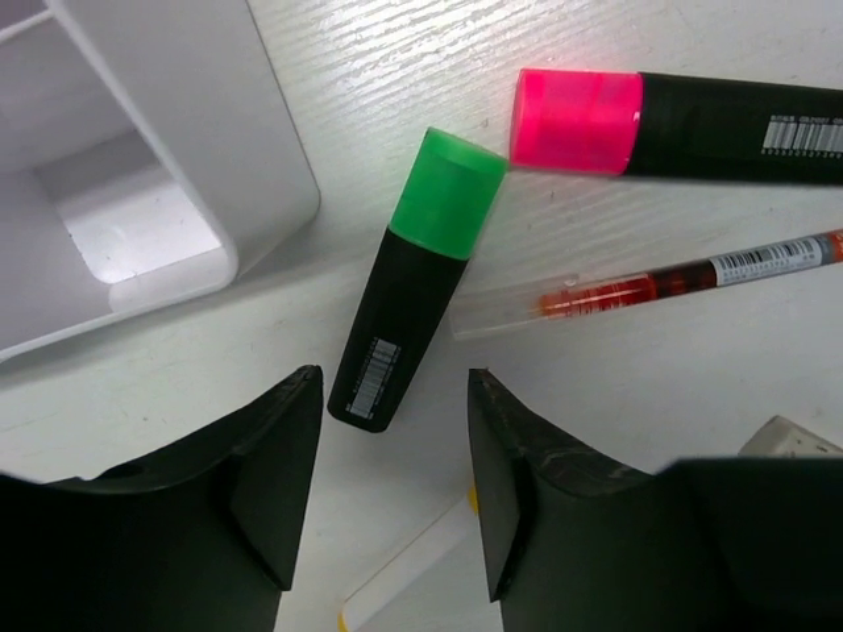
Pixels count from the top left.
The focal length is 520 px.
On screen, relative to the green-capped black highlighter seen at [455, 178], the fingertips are lower.
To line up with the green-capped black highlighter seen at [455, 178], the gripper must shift right.
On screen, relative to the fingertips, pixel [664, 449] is lower.
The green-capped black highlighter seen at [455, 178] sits 14.7 cm from the camera.
